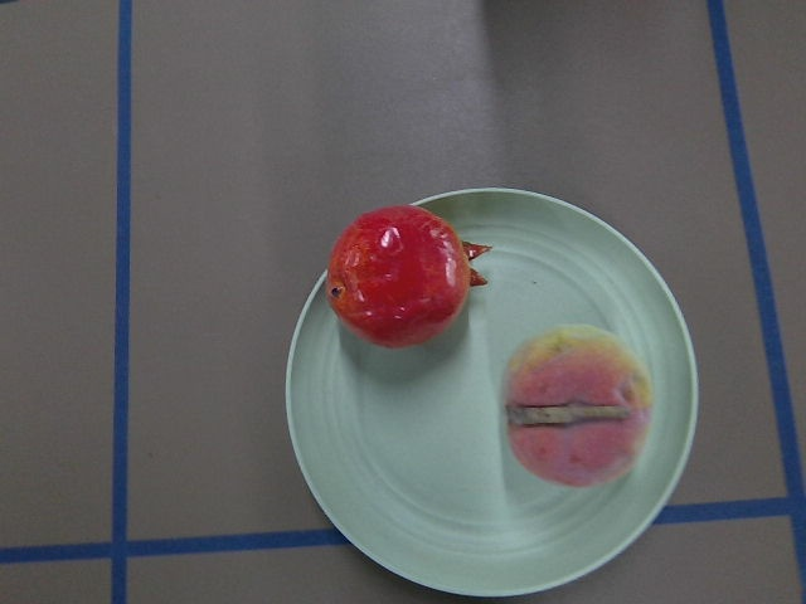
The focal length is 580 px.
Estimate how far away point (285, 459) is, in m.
0.361
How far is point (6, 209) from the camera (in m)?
0.411
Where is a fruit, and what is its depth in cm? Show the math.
Position in the image: (401, 276)
Endpoints: (338, 239), (458, 313)
Apparent span = √((458 − 338)² + (313 − 239)²) = 141 px
Actual span ≈ 7.5 cm
Distance from the camera = focal length × actual span / apparent span = 580 × 7.5 / 141 = 30.9 cm
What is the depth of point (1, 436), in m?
0.385
